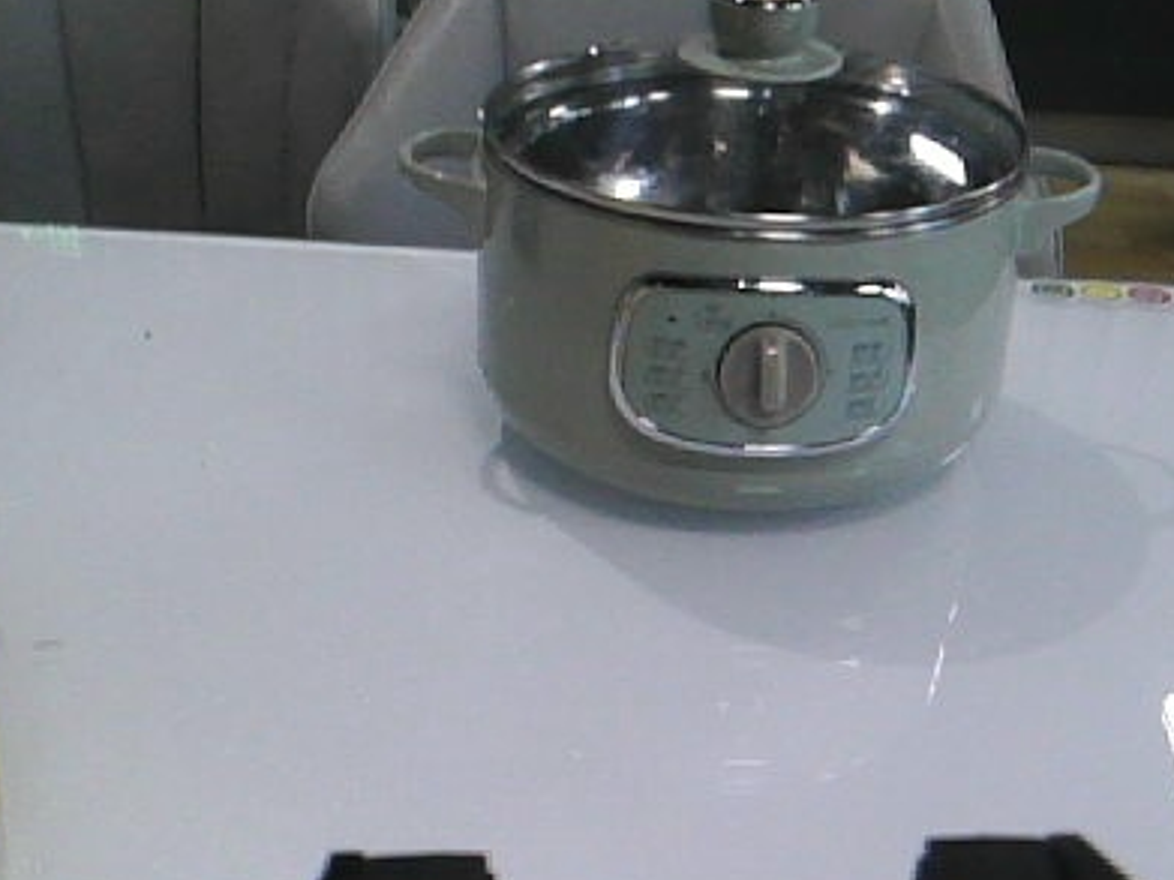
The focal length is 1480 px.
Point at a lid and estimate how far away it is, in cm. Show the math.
Pixel: (752, 133)
Opposite edges: (484, 109), (1010, 109)
Apparent size = 1010 - 484 = 526 px
True size ~ 23.2 cm
Distance from the camera = focal length * true size / apparent size = 1480 * 23.2 / 526 = 65.3 cm
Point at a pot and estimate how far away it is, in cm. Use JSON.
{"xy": [752, 238], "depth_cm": 55.0}
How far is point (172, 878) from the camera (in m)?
0.457
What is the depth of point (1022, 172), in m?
0.608
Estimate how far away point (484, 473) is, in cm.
66.7
